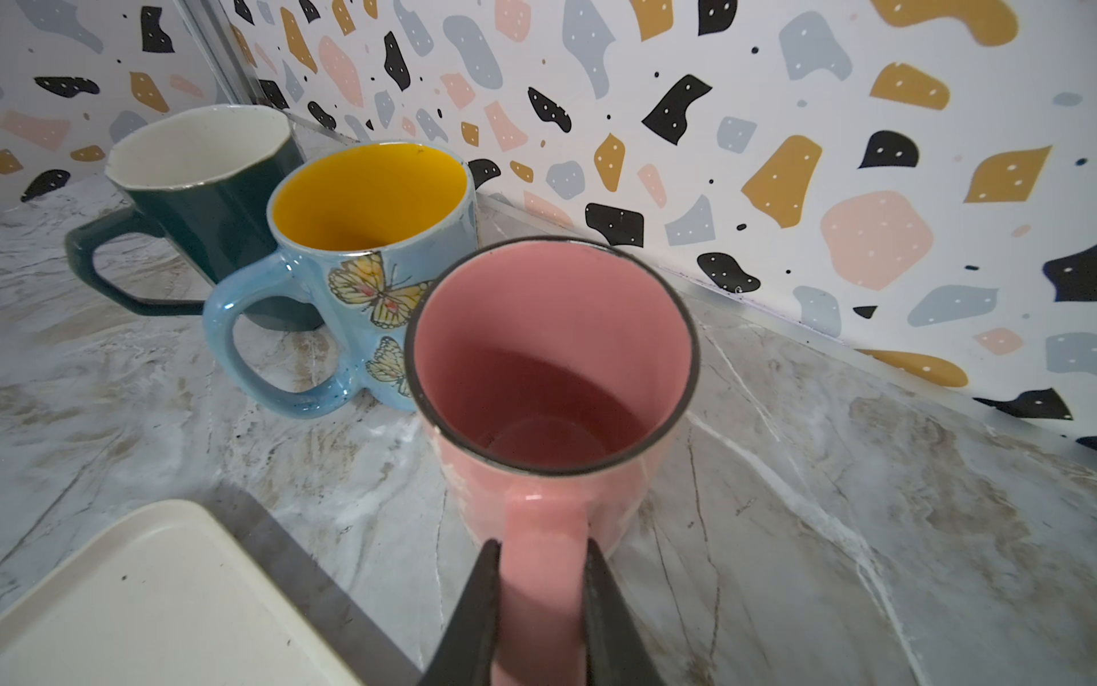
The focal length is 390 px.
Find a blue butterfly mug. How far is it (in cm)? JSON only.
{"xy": [371, 215], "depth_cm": 20.5}
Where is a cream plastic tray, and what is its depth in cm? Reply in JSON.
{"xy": [161, 608], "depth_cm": 17.1}
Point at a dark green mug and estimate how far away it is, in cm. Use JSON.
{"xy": [200, 167], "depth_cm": 22.7}
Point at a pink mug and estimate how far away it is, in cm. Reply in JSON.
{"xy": [554, 358], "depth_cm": 16.2}
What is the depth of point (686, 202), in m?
0.293
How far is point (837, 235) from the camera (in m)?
0.251
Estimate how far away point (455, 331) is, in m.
0.134
